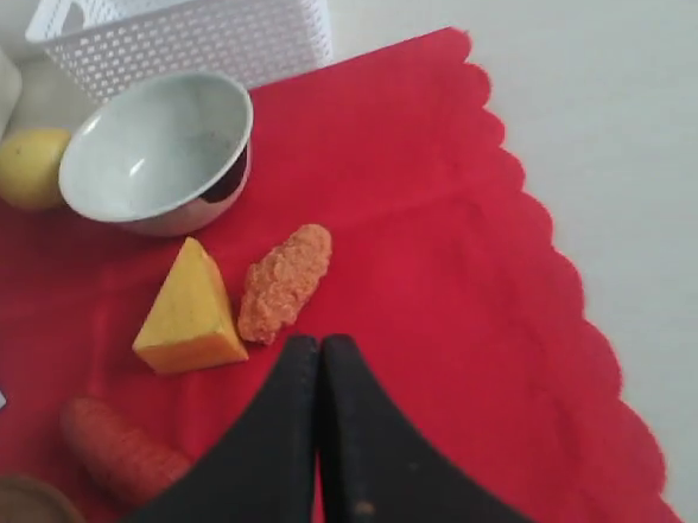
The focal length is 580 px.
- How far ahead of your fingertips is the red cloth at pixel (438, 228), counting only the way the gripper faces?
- 203 millimetres
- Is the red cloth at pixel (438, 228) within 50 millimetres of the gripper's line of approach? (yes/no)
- No
